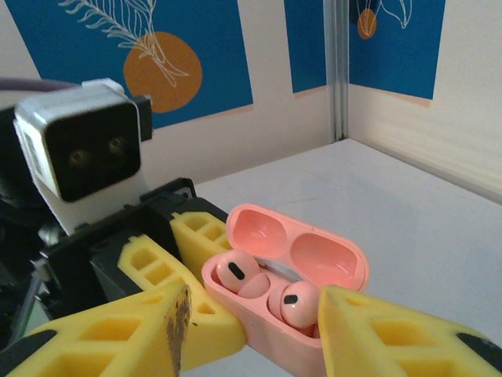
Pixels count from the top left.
Q1. Estimate where the pink earbud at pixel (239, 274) is relative to the camera in 3D, returning x, y, z in cm with axes x right, y down, z forward.
A1. (-0.3, 3.2, 11.1)

